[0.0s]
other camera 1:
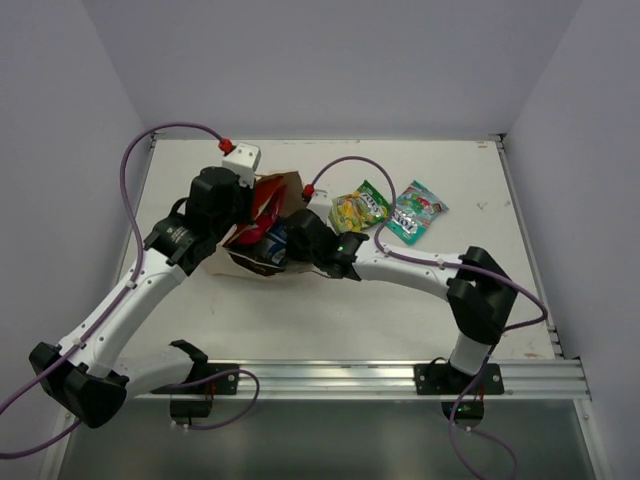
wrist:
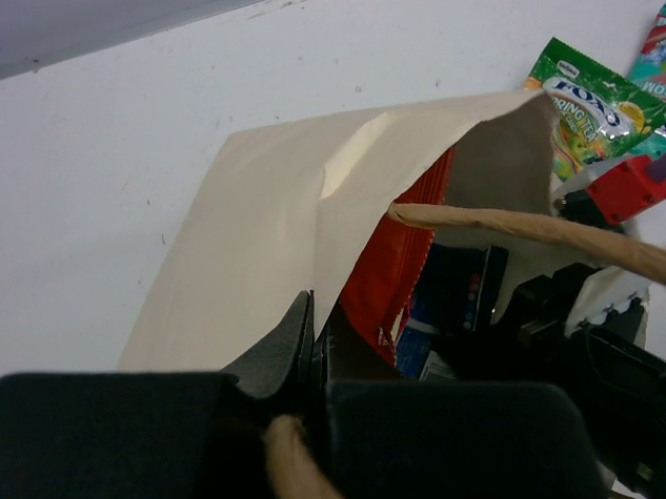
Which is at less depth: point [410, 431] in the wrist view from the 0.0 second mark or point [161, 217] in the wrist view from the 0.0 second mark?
point [410, 431] in the wrist view from the 0.0 second mark
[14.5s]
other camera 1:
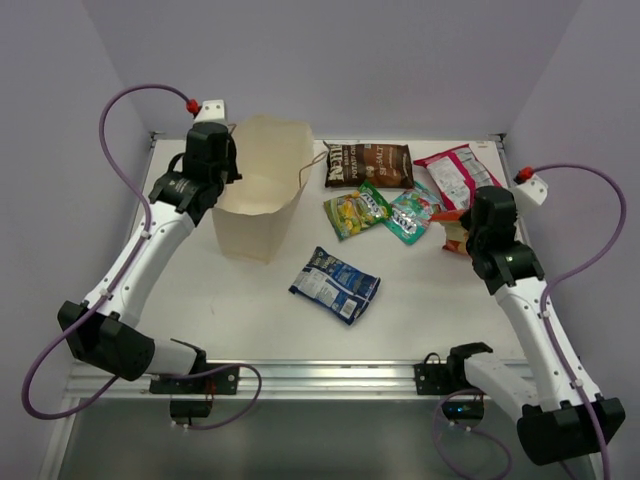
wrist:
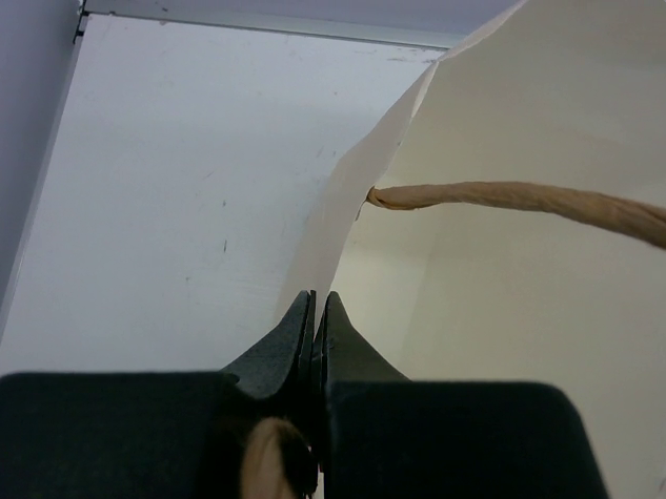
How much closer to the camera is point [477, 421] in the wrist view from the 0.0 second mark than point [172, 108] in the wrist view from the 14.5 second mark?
44.3 centimetres
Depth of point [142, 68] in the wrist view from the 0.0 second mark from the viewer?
about 50.7 centimetres
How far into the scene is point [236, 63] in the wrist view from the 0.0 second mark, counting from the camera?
about 49.7 centimetres
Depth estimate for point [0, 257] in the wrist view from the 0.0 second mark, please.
about 46.6 centimetres
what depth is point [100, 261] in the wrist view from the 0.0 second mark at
about 45.5 centimetres
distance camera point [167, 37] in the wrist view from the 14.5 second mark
about 49.8 centimetres
